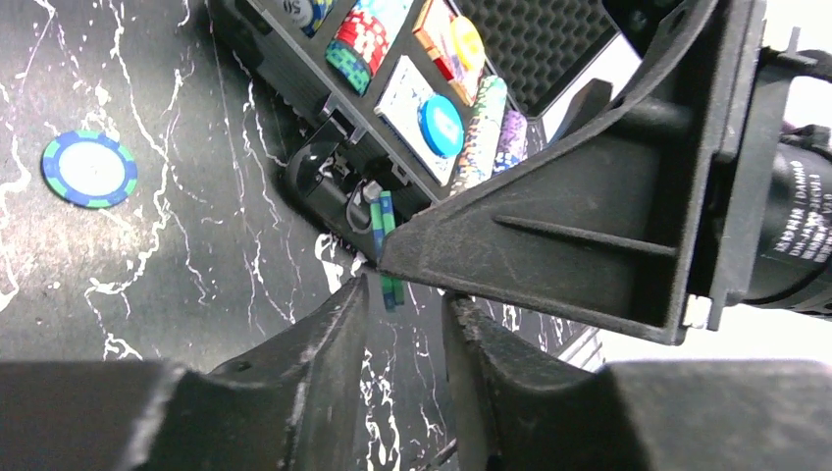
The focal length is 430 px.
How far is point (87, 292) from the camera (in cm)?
20.6
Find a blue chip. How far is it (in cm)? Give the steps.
Location: (441, 120)
Edge pixels: (432, 97), (452, 157)
Apparent size = √((452 − 432)² + (157 − 97)²) = 63 px
Physical size ≈ 4.9 cm
Depth = focal length × physical size / apparent size = 430 × 4.9 / 63 = 33.4 cm
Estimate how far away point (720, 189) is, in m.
0.12
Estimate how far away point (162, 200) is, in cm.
23.9
